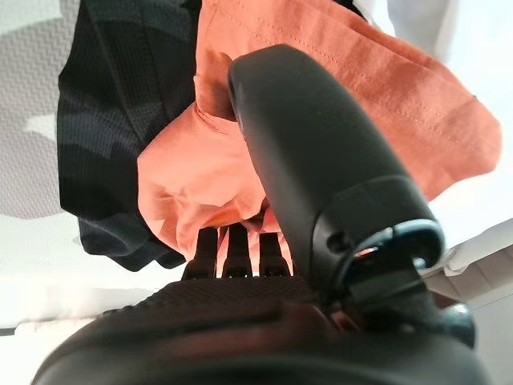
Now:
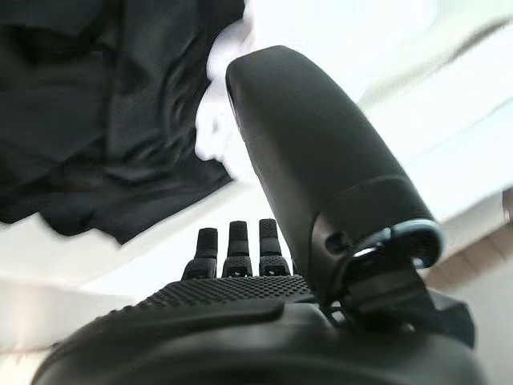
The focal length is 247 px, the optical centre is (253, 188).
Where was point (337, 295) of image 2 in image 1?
on the gripper
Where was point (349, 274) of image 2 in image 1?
on the gripper
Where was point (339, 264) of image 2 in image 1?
on the gripper
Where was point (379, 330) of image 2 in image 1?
on the gripper
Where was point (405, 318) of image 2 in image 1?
on the gripper
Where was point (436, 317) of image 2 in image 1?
on the gripper
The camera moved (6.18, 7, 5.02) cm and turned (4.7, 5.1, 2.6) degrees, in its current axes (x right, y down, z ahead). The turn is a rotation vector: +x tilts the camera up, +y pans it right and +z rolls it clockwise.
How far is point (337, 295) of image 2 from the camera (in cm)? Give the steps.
Same point in image 1: it moves with the camera, so can't triangulate
Depth ≈ 5.4 cm
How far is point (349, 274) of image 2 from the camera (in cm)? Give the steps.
Same point in image 1: it moves with the camera, so can't triangulate
Depth ≈ 5.2 cm
